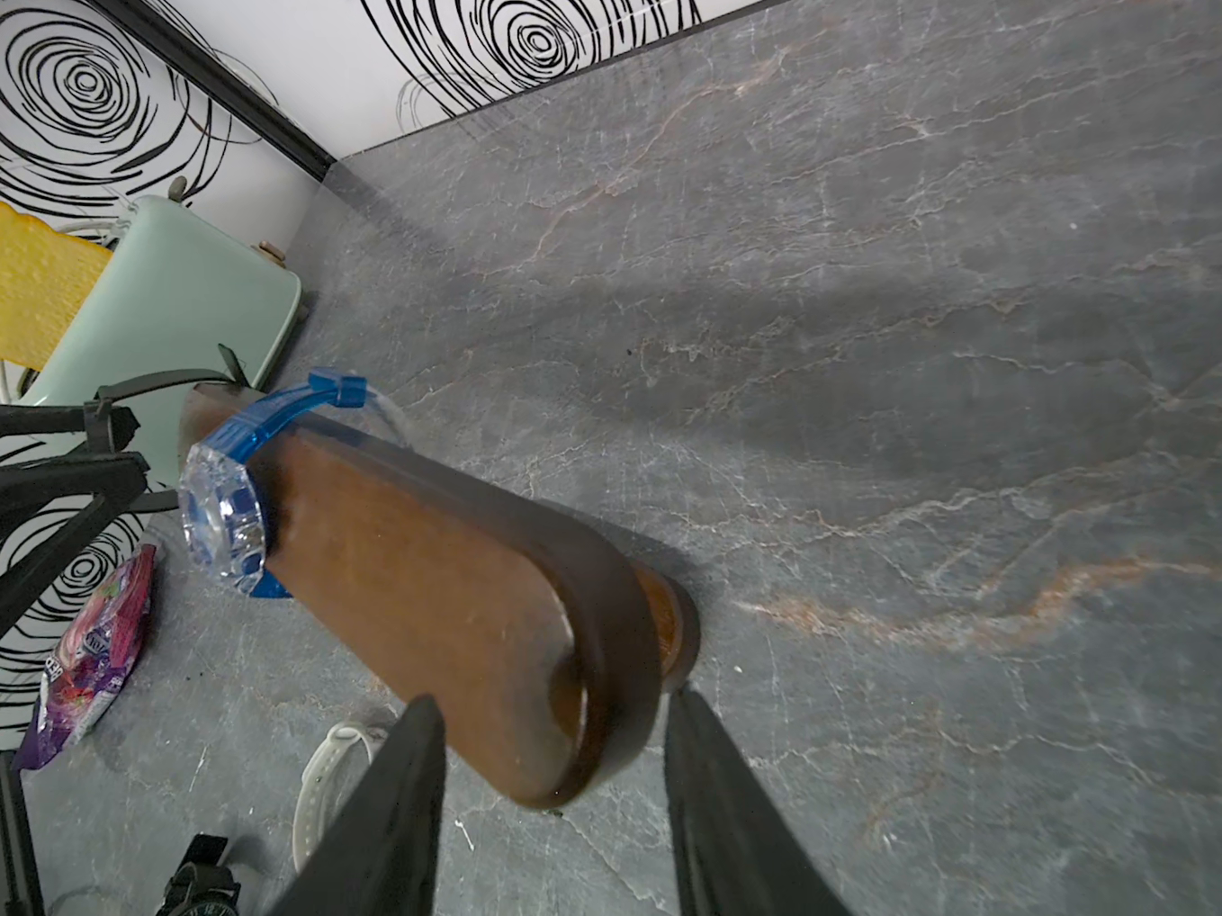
Input: Before the grasp: does the purple snack packet at pixel (89,664) fit within a 200 mm grip aperture? (yes/no)
Output: yes
Input: How far off is the purple snack packet at pixel (89,664) from whoever took this picture? (in millimetres)
Output: 527
